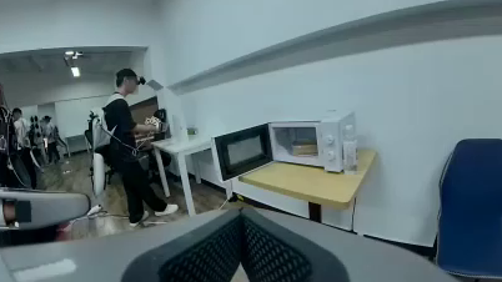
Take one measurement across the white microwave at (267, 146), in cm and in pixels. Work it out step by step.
Actual size ≈ 63.2 cm
Edge pixels: (212, 151), (342, 141)
Apparent size = sqrt((342 - 212)^2 + (151 - 141)^2) = 130 px
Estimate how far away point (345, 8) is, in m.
0.892
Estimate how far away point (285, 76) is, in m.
1.455
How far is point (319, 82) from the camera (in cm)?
125.8
